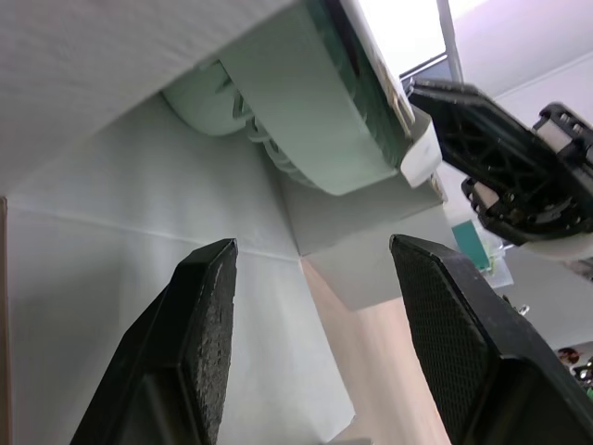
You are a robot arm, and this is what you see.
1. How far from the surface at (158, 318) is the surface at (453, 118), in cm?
13.6
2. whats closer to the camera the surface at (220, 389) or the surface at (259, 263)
surface at (220, 389)
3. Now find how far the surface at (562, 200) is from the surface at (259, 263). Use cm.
14.5
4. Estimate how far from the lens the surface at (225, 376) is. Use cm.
8.2
